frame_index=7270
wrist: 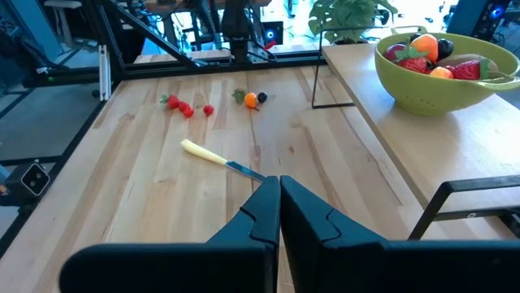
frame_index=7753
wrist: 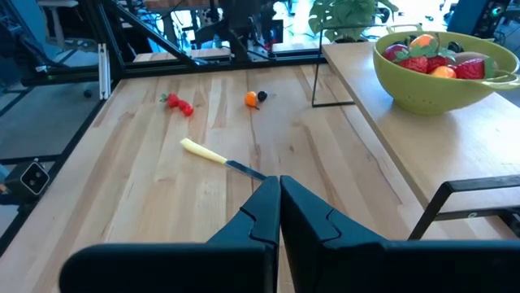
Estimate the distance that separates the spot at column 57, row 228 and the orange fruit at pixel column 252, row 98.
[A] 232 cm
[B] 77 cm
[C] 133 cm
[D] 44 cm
[D]

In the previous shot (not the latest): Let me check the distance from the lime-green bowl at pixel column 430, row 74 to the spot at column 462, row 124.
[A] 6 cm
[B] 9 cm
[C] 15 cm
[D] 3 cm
[B]

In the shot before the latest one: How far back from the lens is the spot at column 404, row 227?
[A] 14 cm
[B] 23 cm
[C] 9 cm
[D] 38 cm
[D]

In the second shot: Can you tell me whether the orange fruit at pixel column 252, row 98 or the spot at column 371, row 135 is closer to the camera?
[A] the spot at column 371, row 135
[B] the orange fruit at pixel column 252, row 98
[A]

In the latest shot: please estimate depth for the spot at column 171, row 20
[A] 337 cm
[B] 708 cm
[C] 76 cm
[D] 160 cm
[D]

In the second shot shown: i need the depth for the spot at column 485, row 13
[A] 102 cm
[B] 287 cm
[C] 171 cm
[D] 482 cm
[C]

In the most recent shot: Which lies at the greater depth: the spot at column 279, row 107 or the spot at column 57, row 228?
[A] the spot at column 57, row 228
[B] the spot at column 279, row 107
[B]

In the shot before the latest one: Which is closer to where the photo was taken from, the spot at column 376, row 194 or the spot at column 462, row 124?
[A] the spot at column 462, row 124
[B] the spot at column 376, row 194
[A]

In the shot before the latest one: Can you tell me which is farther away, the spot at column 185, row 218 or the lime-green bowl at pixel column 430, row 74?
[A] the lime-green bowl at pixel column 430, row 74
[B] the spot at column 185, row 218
[B]

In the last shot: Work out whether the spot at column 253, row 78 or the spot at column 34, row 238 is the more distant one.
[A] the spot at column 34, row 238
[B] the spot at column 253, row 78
[B]

